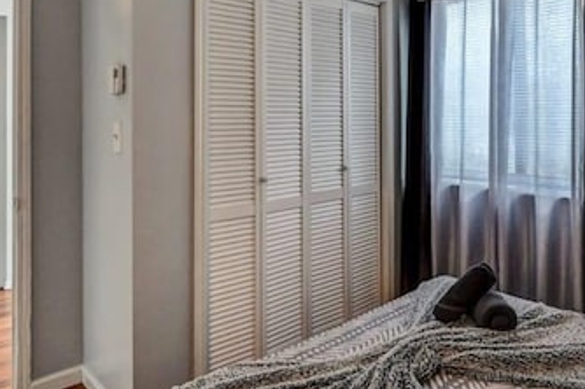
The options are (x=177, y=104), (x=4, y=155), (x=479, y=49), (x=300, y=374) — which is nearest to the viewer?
(x=300, y=374)

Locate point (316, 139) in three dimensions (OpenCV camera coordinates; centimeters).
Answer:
(14, -32, 260)

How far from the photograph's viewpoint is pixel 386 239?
9.96 feet

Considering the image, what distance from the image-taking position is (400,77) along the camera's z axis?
2968mm

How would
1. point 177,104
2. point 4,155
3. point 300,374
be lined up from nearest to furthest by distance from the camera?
point 300,374
point 177,104
point 4,155

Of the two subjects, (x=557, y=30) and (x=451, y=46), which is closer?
(x=557, y=30)

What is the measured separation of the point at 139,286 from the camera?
2.12 metres

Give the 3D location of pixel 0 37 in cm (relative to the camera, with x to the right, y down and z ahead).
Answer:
(-244, -136, 423)

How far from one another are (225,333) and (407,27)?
2.10 metres

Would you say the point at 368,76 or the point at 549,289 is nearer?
the point at 549,289

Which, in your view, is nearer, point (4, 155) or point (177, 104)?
point (177, 104)

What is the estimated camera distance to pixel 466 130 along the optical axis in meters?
2.66

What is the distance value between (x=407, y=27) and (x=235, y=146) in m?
1.48

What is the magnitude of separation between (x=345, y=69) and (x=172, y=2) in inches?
42.0

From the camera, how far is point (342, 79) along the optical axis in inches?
106

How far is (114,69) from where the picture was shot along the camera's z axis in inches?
82.1

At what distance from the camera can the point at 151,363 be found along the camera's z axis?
2203 mm

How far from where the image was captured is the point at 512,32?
234 centimetres

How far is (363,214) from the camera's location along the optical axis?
291 cm

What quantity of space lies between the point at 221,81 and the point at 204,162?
0.38 meters

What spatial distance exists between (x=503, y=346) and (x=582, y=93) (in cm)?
130

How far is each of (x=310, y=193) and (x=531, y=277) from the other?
1271mm

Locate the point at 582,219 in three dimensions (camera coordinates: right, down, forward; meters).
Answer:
(1.40, 0.12, 2.16)
